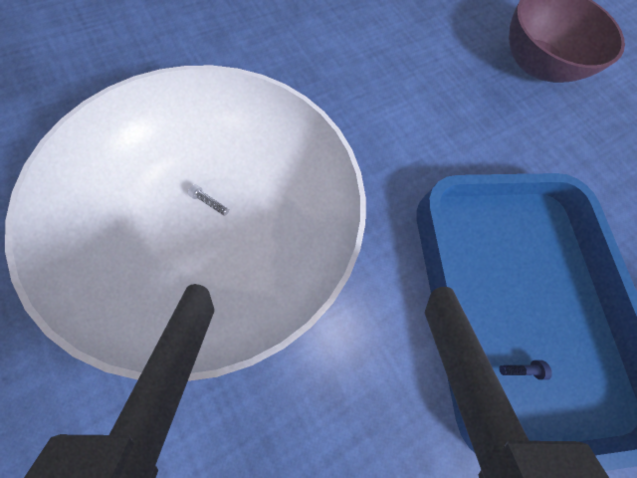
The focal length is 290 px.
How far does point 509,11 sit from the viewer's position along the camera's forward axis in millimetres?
306

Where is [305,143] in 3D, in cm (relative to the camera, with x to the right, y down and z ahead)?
(-0.9, -6.5, 19.9)

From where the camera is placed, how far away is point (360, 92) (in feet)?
0.826

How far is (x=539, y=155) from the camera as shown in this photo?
9.76 inches

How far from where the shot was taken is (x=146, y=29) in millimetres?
251

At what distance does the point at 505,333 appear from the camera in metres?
0.193

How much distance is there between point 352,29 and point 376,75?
0.189ft

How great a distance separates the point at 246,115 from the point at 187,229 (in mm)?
89

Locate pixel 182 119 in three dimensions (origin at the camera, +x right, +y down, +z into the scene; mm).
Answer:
(-93, -82, 200)

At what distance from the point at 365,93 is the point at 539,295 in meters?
0.207

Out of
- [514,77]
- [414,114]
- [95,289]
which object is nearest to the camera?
[95,289]

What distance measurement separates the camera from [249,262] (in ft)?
0.627

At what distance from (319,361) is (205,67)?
7.75 inches

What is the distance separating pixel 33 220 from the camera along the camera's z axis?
0.151m

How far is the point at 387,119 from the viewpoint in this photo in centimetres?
24.5

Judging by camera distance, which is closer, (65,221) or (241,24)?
(65,221)

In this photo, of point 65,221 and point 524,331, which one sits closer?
point 65,221
